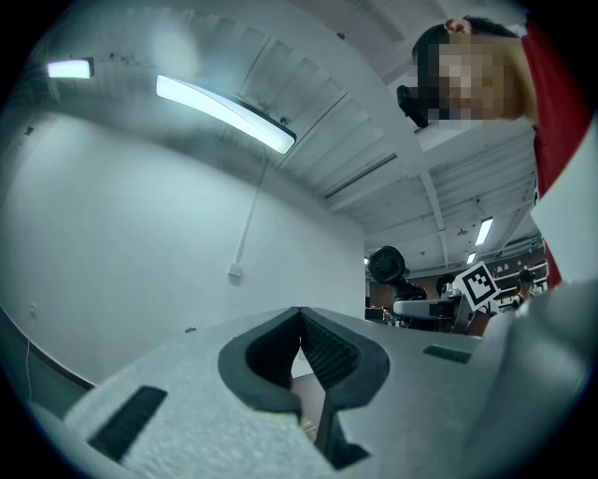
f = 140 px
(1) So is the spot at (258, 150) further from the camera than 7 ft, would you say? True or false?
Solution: false
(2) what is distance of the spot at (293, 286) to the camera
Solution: 4 ft
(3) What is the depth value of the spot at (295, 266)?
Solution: 5 ft
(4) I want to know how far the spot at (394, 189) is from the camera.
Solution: 6 ft
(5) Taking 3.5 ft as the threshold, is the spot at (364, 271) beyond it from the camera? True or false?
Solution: true
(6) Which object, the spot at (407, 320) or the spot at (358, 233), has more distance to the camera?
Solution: the spot at (358, 233)
